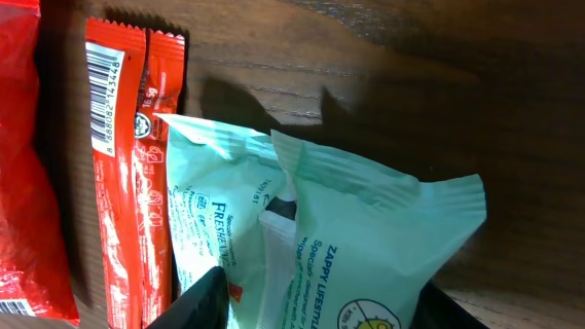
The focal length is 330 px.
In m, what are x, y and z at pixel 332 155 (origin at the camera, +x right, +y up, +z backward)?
(0.010, 0.002, -0.084)

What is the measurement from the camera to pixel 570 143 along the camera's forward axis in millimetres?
70

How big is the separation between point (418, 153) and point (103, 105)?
3.65 inches

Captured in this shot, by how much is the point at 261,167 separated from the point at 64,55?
8.7 cm

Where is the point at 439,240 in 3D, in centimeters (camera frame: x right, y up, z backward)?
(3.1, -1.6, -6.8)

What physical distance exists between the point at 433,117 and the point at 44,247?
152 mm

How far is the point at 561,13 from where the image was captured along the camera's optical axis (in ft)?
0.210

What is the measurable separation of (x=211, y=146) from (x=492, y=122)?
0.228ft

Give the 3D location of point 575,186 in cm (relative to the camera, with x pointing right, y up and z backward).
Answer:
(6.3, -0.5, -7.1)

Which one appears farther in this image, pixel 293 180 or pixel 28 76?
pixel 28 76

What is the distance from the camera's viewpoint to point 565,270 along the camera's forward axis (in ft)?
0.253

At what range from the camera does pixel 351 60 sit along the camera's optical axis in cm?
8.2

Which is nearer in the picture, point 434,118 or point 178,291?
point 434,118

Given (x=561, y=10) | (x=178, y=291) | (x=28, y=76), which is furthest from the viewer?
(x=178, y=291)

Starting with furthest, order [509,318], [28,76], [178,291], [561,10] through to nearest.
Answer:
[178,291] → [28,76] → [509,318] → [561,10]

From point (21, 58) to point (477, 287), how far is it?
146 millimetres

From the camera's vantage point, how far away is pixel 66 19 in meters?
0.112

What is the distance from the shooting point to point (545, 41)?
0.066 meters

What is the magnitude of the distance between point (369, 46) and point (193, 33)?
0.165 ft

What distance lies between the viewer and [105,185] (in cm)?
11.3

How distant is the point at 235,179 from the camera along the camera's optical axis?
0.085 metres

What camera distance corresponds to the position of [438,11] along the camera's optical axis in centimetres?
7.2

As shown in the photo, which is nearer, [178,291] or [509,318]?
[509,318]
